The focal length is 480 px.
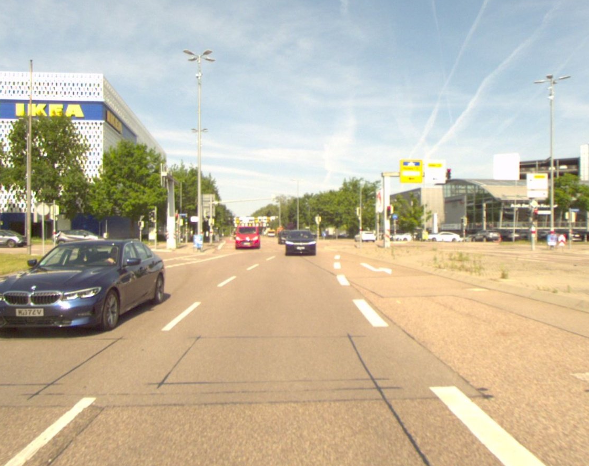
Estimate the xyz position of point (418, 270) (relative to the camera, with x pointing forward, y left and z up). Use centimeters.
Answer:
(1801, -465, -140)

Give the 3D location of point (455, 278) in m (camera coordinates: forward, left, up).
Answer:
(14.56, -4.84, -1.37)

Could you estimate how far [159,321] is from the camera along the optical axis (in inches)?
347

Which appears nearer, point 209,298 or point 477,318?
point 477,318

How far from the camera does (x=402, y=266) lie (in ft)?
65.3

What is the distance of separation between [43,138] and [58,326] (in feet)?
235

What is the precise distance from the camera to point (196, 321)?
8935 mm

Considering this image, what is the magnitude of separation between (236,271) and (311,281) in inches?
200

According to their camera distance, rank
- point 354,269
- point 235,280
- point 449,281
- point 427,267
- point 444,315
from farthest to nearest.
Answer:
point 354,269 > point 427,267 > point 235,280 > point 449,281 > point 444,315

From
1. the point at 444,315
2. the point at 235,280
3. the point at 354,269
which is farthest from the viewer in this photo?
the point at 354,269

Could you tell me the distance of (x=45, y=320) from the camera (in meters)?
6.63

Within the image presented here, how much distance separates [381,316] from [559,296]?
158 inches

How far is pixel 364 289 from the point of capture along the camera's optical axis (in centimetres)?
1316

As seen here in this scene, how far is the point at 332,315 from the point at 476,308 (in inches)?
120

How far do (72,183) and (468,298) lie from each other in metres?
66.0

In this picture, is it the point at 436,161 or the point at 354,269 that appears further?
the point at 436,161

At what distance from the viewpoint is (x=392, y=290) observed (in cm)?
1282

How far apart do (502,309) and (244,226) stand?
104ft

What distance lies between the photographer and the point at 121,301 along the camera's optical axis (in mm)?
8017

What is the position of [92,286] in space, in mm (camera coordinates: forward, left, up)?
(7262, 3100, -827)

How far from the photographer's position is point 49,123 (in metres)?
67.8

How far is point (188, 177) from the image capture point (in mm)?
79338
